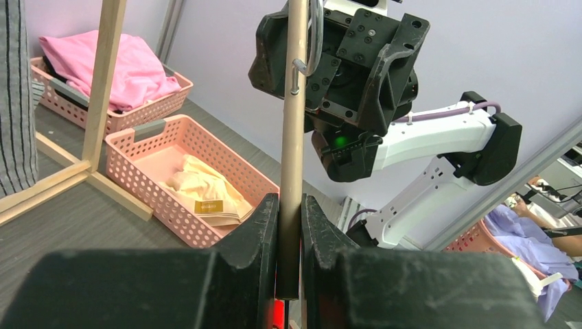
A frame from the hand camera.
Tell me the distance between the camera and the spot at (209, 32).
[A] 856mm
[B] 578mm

A

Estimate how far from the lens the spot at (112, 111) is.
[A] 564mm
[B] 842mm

A

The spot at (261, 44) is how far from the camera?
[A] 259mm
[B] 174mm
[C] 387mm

B

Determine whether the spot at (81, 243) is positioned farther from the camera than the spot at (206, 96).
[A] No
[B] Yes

A

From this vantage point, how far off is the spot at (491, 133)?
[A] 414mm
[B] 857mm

A

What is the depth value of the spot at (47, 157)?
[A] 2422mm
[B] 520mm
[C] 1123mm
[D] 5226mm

B

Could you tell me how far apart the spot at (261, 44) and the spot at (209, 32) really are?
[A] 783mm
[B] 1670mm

A

